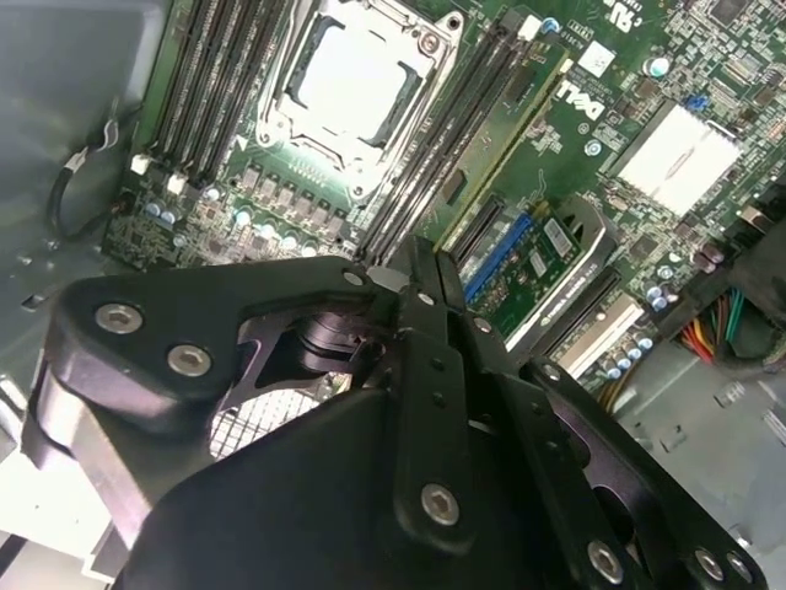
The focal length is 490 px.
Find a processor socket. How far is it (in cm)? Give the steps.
Pixel: (361, 68)
Endpoints: (277, 55), (426, 112)
Apparent size = sqrt((426 - 277)^2 + (112 - 55)^2) = 160 px
Actual size: about 7.7 cm
Depth = focal length * actual size / apparent size = 490 * 7.7 / 160 = 23.6 cm
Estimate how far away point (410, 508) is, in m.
0.063
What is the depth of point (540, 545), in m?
0.070
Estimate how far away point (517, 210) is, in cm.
26.8
